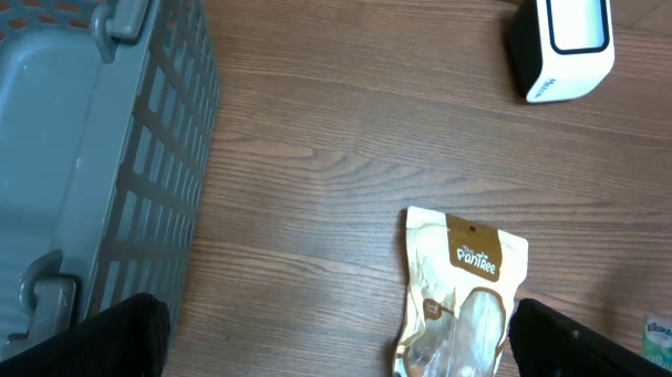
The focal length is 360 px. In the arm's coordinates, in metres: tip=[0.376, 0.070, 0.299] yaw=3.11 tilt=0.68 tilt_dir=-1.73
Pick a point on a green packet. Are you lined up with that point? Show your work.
Green packet: at (664, 331)
Spot straight below the gripper: (306, 278)
Offset right in the picture ≈ 0.366 m
Offset up in the picture ≈ -0.048 m
Picture right, in the arm's axes = (cos(yaw), sin(yaw)) = (cos(3.11), sin(3.11)) = (-1.000, 0.032)
Picture up, in the arm's axes = (-sin(yaw), cos(yaw)) = (-0.032, -1.000)
Move = offset right × picture right + offset up × picture up = 0.366 × (-1.000, 0.032) + (-0.048) × (-0.032, -1.000) = (-0.364, 0.060) m
New position = tip + move = (0.376, 0.070) + (-0.364, 0.060) = (0.012, 0.130) m
Length of the move = √((-0.364)² + 0.060²) = 0.369 m
Lined up (within 0.02 m)? 0.369 ≥ 0.02, so no
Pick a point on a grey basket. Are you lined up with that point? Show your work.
Grey basket: at (99, 92)
Spot straight below the gripper: (306, 278)
Offset right in the picture ≈ -0.100 m
Offset up in the picture ≈ 0.087 m
Picture right, in the arm's axes = (cos(yaw), sin(yaw)) = (cos(3.11), sin(3.11)) = (-1.000, 0.032)
Picture up, in the arm's axes = (-sin(yaw), cos(yaw)) = (-0.032, -1.000)
Move = offset right × picture right + offset up × picture up = -0.100 × (-1.000, 0.032) + 0.087 × (-0.032, -1.000) = (0.097, -0.090) m
New position = tip + move = (0.376, 0.070) + (0.097, -0.090) = (0.473, -0.020) m
Length of the move = √(0.097² + (-0.090)²) = 0.132 m
Lined up (within 0.02 m)? 0.132 ≥ 0.02, so no
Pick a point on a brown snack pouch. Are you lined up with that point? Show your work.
Brown snack pouch: at (468, 258)
Spot straight below the gripper: (306, 278)
Offset right in the picture ≈ 0.166 m
Offset up in the picture ≈ 0.023 m
Picture right, in the arm's axes = (cos(yaw), sin(yaw)) = (cos(3.11), sin(3.11)) = (-1.000, 0.032)
Picture up, in the arm's axes = (-sin(yaw), cos(yaw)) = (-0.032, -1.000)
Move = offset right × picture right + offset up × picture up = 0.166 × (-1.000, 0.032) + 0.023 × (-0.032, -1.000) = (-0.167, -0.018) m
New position = tip + move = (0.376, 0.070) + (-0.167, -0.018) = (0.209, 0.052) m
Length of the move = √((-0.167)² + (-0.018)²) = 0.168 m
Lined up (within 0.02 m)? 0.168 ≥ 0.02, so no
